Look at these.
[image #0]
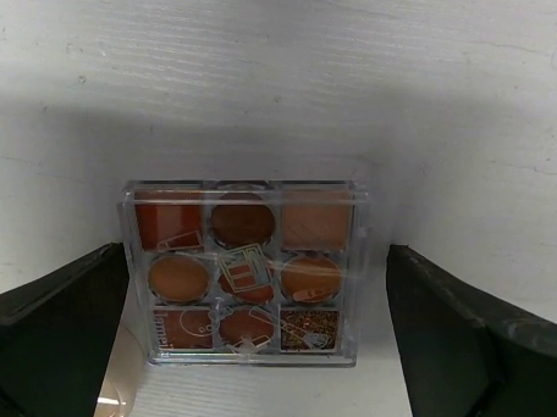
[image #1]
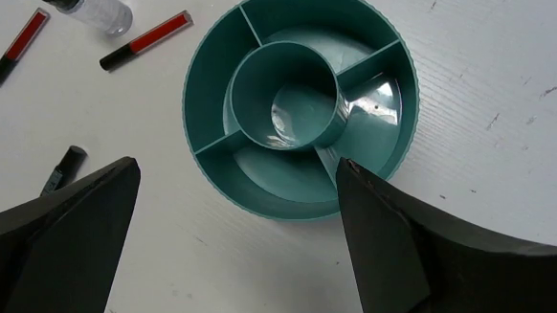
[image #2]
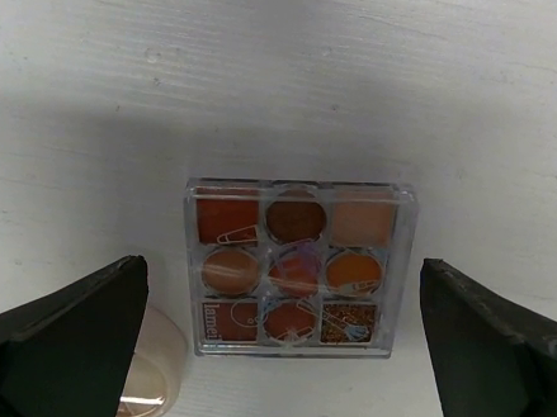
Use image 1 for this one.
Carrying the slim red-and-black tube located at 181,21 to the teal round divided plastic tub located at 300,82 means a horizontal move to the right in the frame.
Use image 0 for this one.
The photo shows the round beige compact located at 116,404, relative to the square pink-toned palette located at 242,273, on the left.
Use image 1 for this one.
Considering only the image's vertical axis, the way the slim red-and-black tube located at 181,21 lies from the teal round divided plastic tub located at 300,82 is up.
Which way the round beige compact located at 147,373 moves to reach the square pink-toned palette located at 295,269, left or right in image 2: right.
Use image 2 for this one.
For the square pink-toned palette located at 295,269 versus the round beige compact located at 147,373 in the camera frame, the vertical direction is up.
